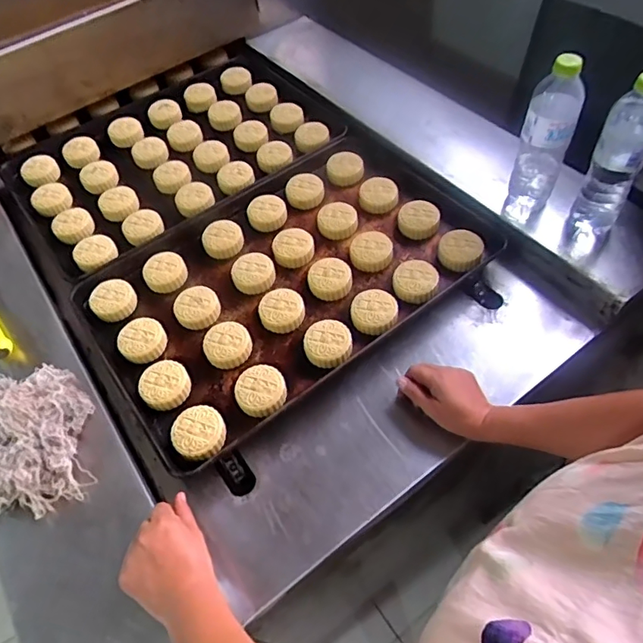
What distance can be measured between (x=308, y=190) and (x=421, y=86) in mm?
382

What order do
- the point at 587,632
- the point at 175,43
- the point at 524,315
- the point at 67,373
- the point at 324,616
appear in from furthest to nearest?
the point at 324,616
the point at 175,43
the point at 524,315
the point at 67,373
the point at 587,632

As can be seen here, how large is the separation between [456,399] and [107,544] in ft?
1.465

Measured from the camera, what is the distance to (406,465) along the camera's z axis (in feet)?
2.117

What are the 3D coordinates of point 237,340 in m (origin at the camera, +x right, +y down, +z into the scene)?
(-0.120, 0.028, 0.717)

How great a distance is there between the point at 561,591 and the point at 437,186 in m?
0.674

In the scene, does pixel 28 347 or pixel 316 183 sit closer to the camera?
pixel 28 347

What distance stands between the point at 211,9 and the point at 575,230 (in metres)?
0.866

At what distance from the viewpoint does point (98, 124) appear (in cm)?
110.5

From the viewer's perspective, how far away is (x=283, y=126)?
1035 mm

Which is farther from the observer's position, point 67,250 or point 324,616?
point 324,616

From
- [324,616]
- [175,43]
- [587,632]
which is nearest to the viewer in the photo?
[587,632]

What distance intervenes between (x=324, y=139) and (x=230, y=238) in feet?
1.040

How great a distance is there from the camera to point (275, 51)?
3.894 ft

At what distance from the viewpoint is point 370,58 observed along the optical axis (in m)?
1.095

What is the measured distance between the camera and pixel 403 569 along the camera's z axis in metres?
1.296

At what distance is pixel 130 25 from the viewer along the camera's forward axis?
3.296ft

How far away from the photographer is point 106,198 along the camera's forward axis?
906 mm

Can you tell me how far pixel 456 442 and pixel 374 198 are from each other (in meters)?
0.441

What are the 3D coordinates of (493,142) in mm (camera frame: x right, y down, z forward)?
(324, -337, 941)

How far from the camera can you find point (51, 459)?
0.592 meters

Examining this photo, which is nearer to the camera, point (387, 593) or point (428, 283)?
point (428, 283)

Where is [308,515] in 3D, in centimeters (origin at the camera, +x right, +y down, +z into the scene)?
(-1.6, 23.7, 61.1)
